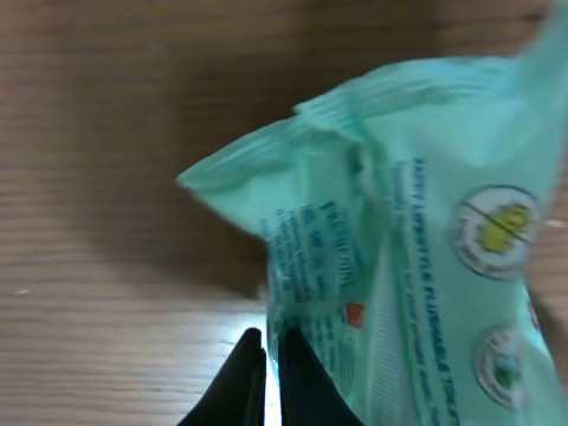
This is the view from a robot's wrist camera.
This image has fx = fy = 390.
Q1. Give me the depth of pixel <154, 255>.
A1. It's about 10.7 centimetres away.

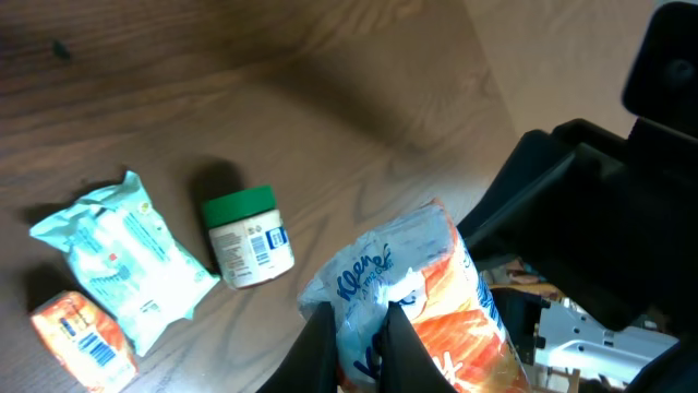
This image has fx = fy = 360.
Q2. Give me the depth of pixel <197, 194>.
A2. It's about 34.5 centimetres away.

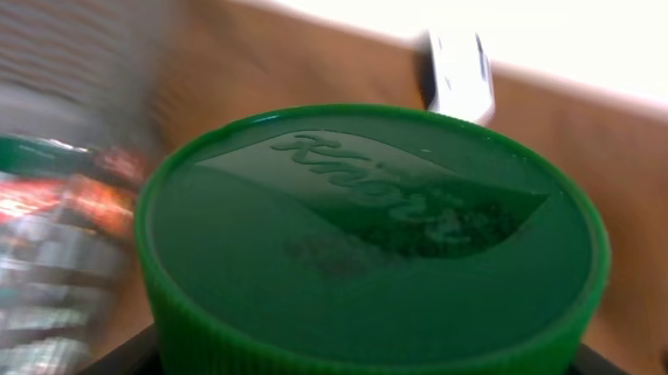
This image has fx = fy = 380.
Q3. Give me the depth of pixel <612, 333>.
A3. It's about 54.5 centimetres away.

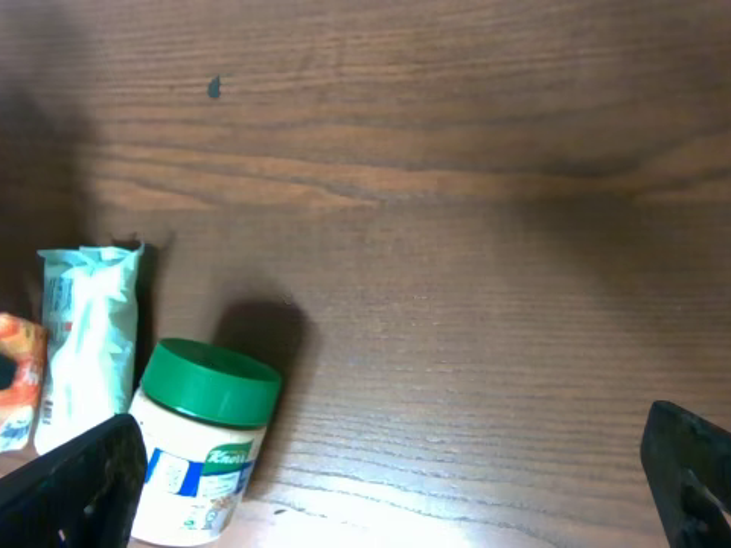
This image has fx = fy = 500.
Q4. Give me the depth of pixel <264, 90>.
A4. It's about 32.0 centimetres away.

